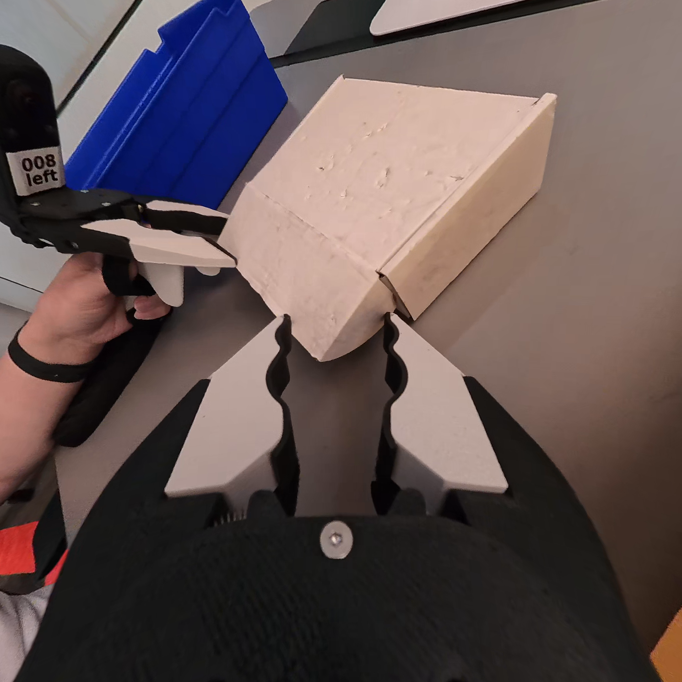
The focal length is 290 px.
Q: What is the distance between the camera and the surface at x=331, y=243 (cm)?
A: about 14.8 centimeters
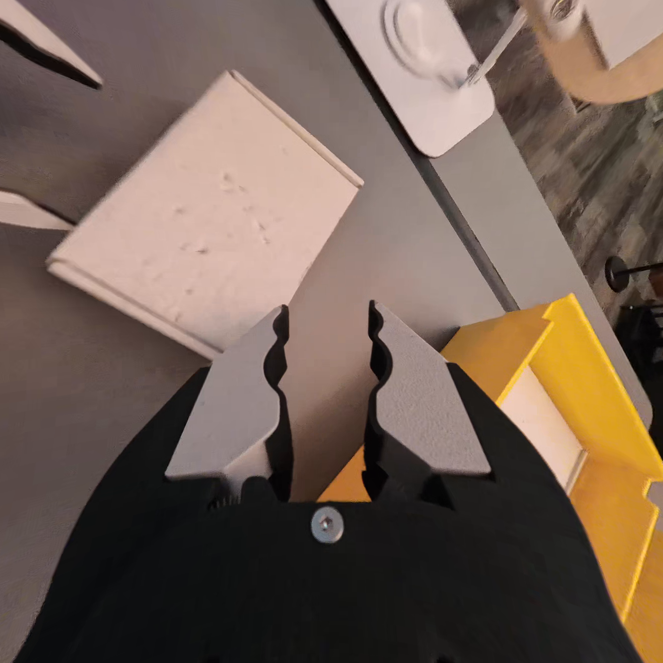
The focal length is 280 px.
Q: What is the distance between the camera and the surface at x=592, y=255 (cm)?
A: about 179.7 centimeters
